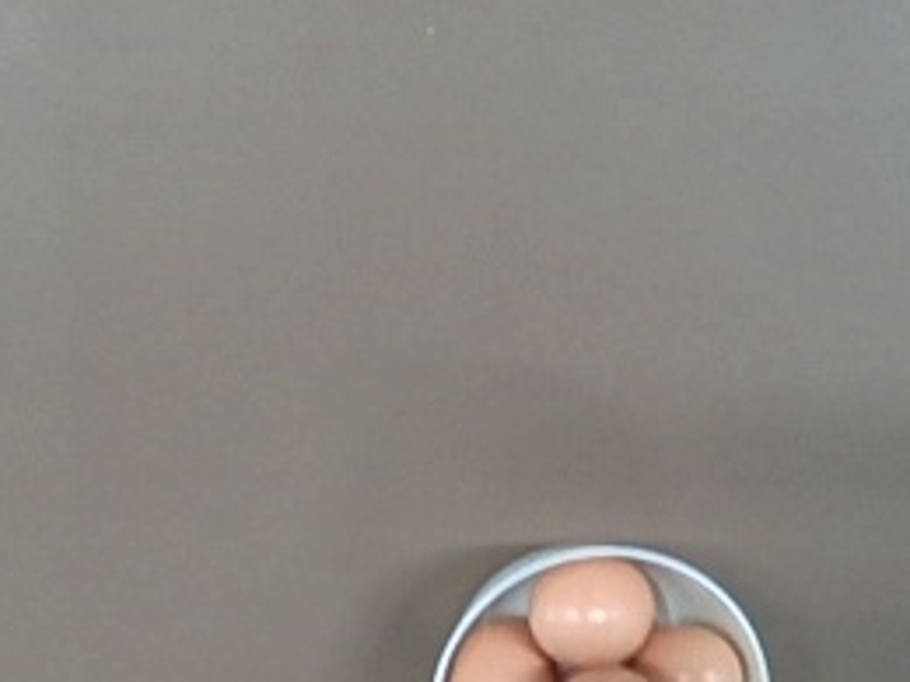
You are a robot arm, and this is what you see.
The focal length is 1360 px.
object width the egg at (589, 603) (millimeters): 42
